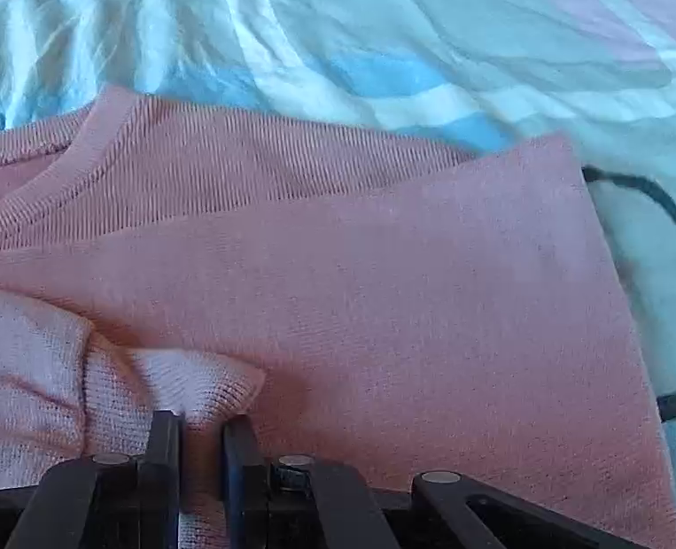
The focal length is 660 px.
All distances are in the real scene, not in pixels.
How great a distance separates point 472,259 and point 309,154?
77 millimetres

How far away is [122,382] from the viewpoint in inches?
6.31

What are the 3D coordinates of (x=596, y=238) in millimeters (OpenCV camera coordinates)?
(87, -12, 208)

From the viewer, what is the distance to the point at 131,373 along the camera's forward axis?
6.53 inches

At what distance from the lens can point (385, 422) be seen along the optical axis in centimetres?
17.0

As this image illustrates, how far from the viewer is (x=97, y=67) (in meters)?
0.30

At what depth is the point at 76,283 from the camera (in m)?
0.20

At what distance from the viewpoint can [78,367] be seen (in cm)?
16.5

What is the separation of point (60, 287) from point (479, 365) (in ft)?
0.42

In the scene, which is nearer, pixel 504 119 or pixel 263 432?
pixel 263 432

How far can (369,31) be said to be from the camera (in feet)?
1.08

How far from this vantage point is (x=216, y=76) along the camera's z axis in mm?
295

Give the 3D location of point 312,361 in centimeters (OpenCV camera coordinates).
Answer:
(-0.7, 2.4, 18.2)

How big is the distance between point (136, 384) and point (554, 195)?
149 millimetres

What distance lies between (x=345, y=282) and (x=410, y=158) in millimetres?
68

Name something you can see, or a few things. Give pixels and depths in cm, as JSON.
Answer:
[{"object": "small pink knit sweater", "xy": [291, 278], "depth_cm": 20.2}]

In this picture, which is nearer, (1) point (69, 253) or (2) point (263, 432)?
(2) point (263, 432)

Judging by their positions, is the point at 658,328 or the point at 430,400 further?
the point at 658,328
